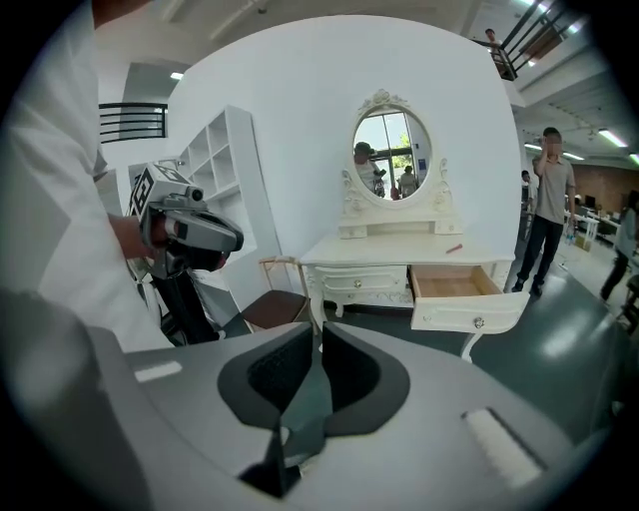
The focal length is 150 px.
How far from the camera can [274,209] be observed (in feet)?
4.169

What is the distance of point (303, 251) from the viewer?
1319mm

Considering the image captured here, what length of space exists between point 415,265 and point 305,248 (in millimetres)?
891

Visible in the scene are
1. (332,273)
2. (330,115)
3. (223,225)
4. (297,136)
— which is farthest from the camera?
(297,136)

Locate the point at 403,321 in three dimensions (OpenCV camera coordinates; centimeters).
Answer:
(71.4, 58.7, 112.0)

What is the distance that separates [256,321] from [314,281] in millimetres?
495

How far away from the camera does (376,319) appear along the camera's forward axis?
3.997 feet

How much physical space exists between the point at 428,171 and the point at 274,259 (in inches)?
46.94

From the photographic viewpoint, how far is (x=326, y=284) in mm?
702

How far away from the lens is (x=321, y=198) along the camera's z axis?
1.054m

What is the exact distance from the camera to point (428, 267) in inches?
23.44

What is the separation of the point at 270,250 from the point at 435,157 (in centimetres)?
137.9

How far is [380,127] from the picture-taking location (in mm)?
723

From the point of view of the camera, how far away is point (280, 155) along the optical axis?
1040 mm

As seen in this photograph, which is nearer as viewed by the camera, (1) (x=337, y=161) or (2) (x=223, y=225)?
(2) (x=223, y=225)

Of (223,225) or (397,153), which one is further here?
(397,153)

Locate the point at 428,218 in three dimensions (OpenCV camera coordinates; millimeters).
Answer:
(610, -195, 726)
